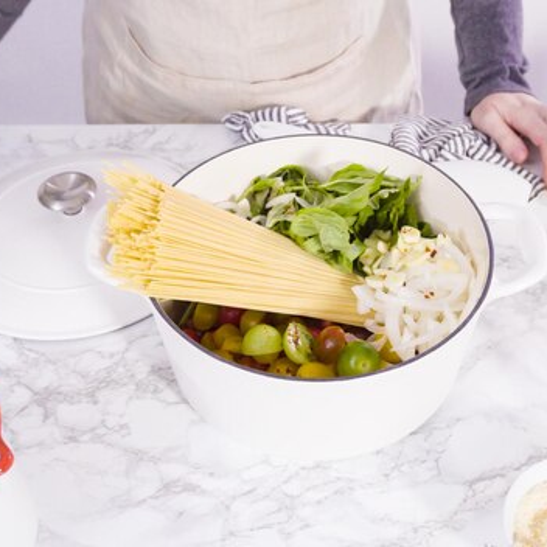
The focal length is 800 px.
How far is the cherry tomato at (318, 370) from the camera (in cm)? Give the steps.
Opposite edges: (296, 372), (334, 372)
Physical span ≈ 3.1 cm
Span in the image = 334 − 296 = 38 px
Distance = focal length × physical span ÷ span in the image = 800 × 3.1 ÷ 38 = 65.3 cm
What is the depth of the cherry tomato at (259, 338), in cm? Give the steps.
Opposite edges: (241, 340), (282, 340)
Physical span ≈ 3.3 cm
Span in the image = 282 − 241 = 41 px
Distance = focal length × physical span ÷ span in the image = 800 × 3.3 ÷ 41 = 64.4 cm
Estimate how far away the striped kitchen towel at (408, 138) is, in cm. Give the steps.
Opposite edges: (223, 118), (544, 185)
Physical span ≈ 39.9 cm
Span in the image = √((544 − 223)² + (185 − 118)²) = 328 px
Distance = focal length × physical span ÷ span in the image = 800 × 39.9 ÷ 328 = 97.3 cm
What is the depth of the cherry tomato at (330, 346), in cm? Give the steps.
Opposite edges: (330, 324), (330, 364)
Physical span ≈ 3.3 cm
Span in the image = 364 − 324 = 40 px
Distance = focal length × physical span ÷ span in the image = 800 × 3.3 ÷ 40 = 66.0 cm
